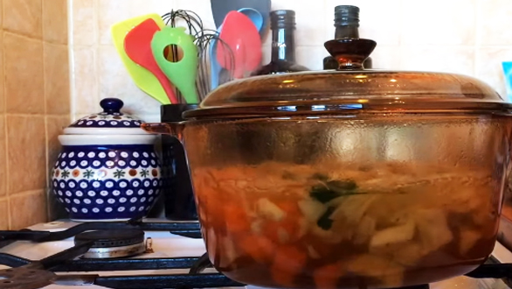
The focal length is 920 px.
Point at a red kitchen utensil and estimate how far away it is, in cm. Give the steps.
Position in the image: (145, 53)
Opposite edges: (134, 26), (173, 103)
Span in the image = sqrt((173 - 134)^2 + (103 - 26)^2) = 86 px
Real span: about 10.1 cm
Depth = focal length * real span / span in the image = 920 * 10.1 / 86 = 108.0 cm
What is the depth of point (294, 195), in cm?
67.6
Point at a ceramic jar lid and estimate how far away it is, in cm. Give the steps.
Position in the image: (107, 128)
Opposite edges: (59, 135), (155, 135)
Span in the image = 155 - 59 = 96 px
Real span: about 11.0 cm
Depth = focal length * real span / span in the image = 920 * 11.0 / 96 = 105.4 cm
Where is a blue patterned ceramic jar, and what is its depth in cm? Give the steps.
Position in the image: (107, 167)
Opposite edges: (102, 220), (113, 98)
Span in the image = sqrt((113 - 102)^2 + (220 - 98)^2) = 122 px
Real span: about 14.0 cm
Depth = focal length * real span / span in the image = 920 * 14.0 / 122 = 105.6 cm
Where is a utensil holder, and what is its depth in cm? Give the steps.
Position in the image: (176, 170)
Opposite edges: (171, 104), (180, 220)
Span in the image = sqrt((180 - 171)^2 + (220 - 104)^2) = 116 px
Real span: about 13.6 cm
Depth = focal length * real span / span in the image = 920 * 13.6 / 116 = 107.9 cm
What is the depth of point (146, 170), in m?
1.07
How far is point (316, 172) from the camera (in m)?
0.67
